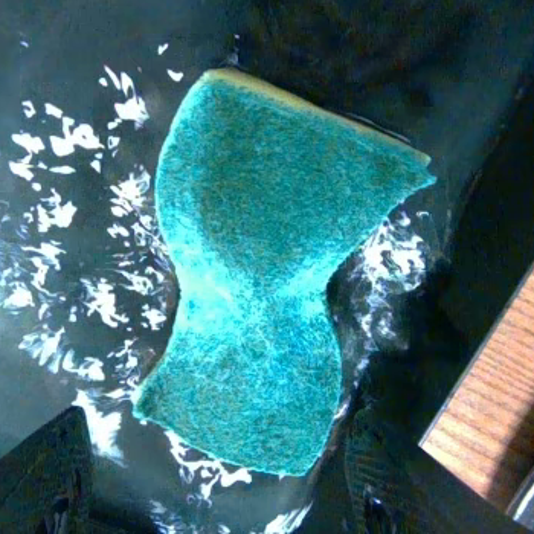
Q1. how much the gripper must go left-right, up-down and front-back for touching the green sponge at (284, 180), in centimeters? A rough figure will do.
A1. right by 2, up by 3 and forward by 5

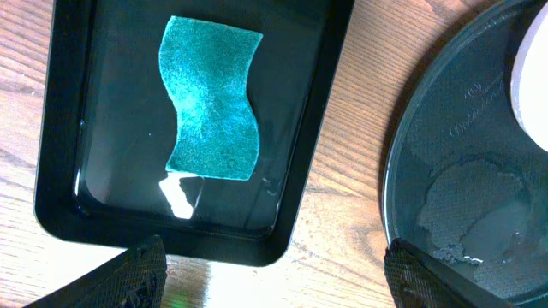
Q2. how much the gripper must go left-right, up-down and front-back for touching the green sponge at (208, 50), in centimeters? A rough figure will do.
A2. left by 5, up by 5 and forward by 14

